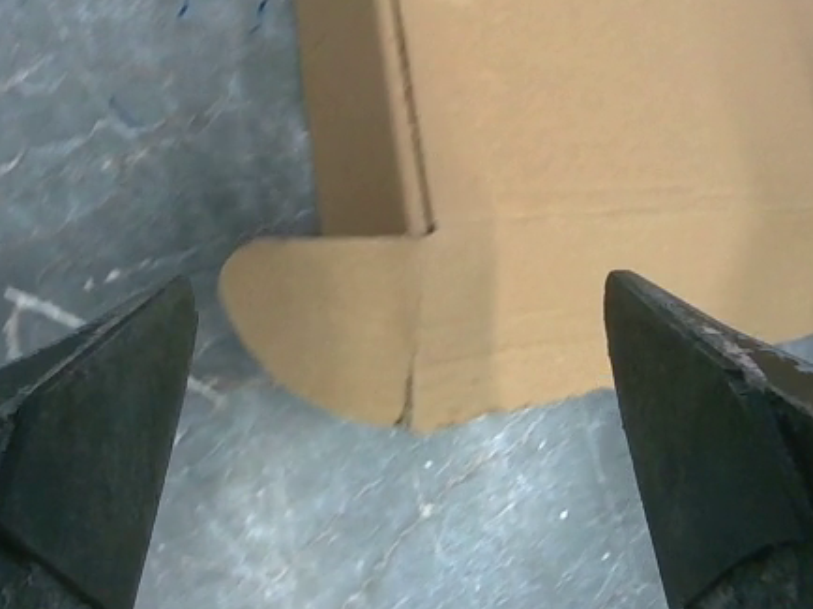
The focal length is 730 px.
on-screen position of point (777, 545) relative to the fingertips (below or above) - Below.
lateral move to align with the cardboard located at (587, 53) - Right: 64 millimetres.
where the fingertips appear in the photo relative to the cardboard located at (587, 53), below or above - Below.
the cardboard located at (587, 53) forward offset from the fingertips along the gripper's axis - 108 millimetres.
